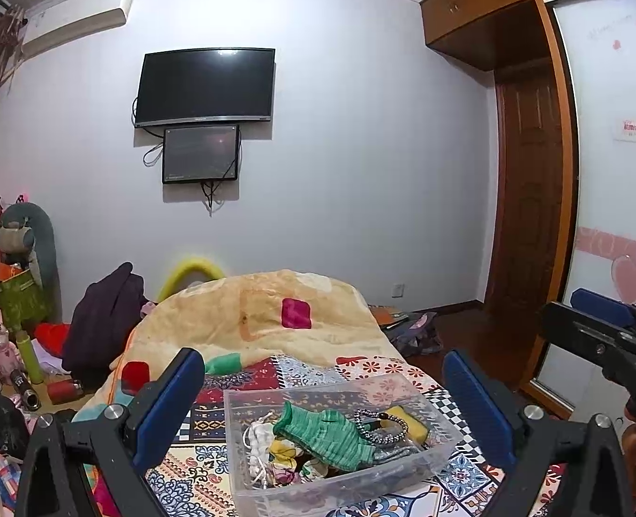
Query: How far into the scene is the spot at pixel 264,290, counting from the camera in millimeters? Roughly is fine.
Result: 803
Query: How distant is the spot at pixel 318,313 from the spot at pixel 264,290 in millimeters? Roughly is fine.
Result: 166
Query: Which is closest to the camera between the spot at pixel 139,234 and the spot at pixel 318,313?
Result: spot at pixel 318,313
